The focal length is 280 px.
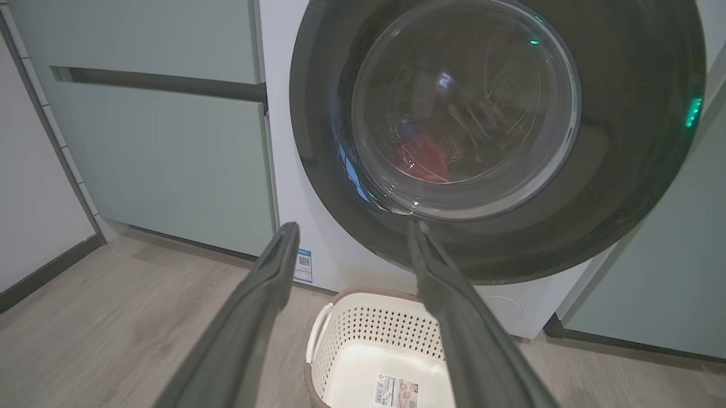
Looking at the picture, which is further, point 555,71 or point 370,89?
point 370,89

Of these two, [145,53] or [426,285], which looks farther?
[145,53]

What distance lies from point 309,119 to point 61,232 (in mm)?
833

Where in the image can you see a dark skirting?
[50, 273]

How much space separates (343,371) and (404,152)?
0.443 meters

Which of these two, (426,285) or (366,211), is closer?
(426,285)

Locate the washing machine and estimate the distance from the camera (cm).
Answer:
[281,141], 50.1 cm

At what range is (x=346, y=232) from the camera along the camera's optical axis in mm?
575

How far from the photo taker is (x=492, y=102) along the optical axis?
1.326ft

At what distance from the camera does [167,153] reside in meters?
0.597

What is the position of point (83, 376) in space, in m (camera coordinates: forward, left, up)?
(0.529, 0.568, -0.370)

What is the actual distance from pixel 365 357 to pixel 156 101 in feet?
2.180

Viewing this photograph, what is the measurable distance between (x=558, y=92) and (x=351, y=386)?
1.961 ft

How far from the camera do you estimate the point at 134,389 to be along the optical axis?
516 mm

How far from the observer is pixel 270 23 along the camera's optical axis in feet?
1.307

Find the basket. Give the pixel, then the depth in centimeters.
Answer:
[374, 328], 58.6 centimeters

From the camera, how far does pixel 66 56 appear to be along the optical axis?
1.747 feet

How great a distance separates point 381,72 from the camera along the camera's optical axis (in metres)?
0.419

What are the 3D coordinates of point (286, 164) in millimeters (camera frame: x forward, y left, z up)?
(524, 142, 59)

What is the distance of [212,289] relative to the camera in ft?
2.400
